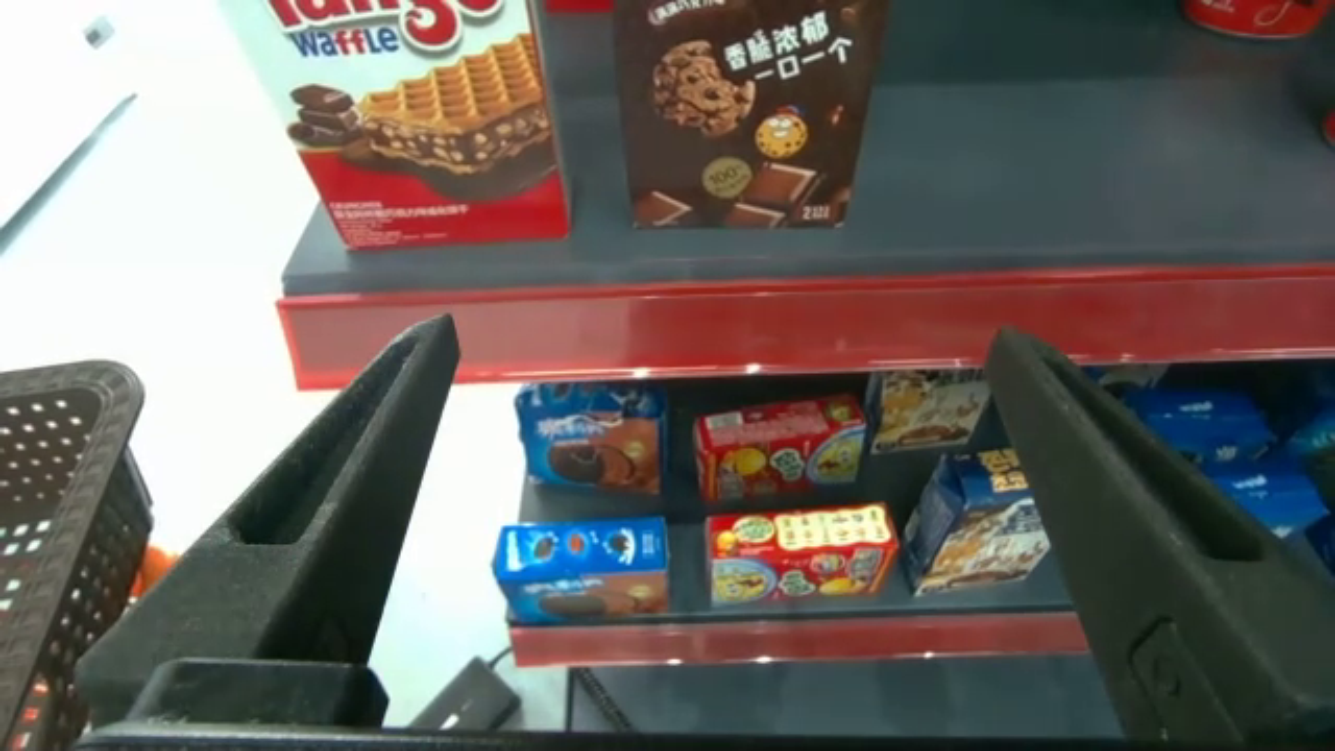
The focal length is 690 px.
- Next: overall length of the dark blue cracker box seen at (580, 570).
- 12.0 centimetres
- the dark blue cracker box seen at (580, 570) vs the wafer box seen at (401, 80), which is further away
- the dark blue cracker box
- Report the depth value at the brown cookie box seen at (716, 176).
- 24.3 centimetres
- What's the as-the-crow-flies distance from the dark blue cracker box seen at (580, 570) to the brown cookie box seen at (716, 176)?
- 32.5 centimetres
